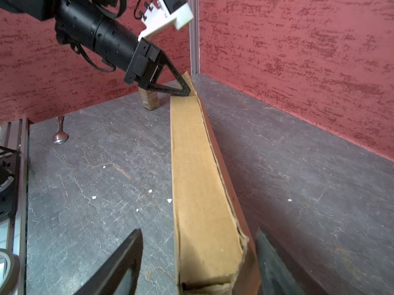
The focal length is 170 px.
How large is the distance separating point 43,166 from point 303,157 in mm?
651

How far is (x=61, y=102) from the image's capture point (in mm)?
620

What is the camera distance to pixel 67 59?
56.9cm

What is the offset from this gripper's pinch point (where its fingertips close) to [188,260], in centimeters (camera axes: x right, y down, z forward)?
(-0.5, 1.9, 1.0)

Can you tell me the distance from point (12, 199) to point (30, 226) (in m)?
0.079

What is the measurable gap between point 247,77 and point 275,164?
15.83 inches

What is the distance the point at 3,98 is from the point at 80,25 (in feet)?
1.793

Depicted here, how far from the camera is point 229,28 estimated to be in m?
0.638

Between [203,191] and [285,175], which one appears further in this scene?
[285,175]

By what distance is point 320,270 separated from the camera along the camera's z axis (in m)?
0.253

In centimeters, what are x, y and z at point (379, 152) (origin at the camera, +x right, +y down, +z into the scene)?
(47.6, 1.2, 43.2)

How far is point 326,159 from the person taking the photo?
40.8 cm

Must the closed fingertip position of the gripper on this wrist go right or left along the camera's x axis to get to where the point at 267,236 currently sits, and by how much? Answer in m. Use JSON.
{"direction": "right", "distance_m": 0.037}

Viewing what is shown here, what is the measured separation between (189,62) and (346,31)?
0.639m

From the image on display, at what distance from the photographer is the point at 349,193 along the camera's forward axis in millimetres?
342

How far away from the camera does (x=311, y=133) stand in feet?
1.578

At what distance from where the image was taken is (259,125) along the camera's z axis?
0.514 metres

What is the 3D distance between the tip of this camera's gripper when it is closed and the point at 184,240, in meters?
0.025

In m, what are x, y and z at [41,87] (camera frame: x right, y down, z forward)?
(-0.536, -0.194, 0.565)

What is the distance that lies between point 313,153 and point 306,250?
23.9cm

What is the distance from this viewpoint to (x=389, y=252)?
0.871ft

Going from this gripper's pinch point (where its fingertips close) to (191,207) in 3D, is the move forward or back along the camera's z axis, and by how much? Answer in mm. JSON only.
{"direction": "forward", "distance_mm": 40}

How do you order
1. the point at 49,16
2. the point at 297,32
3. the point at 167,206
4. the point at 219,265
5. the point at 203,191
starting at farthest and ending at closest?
the point at 297,32, the point at 167,206, the point at 49,16, the point at 203,191, the point at 219,265

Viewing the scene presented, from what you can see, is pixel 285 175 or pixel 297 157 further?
pixel 297 157

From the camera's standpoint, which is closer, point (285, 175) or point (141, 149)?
point (285, 175)

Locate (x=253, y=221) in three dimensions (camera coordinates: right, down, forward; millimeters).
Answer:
(103, 126, 306)

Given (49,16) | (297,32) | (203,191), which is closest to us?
(203,191)
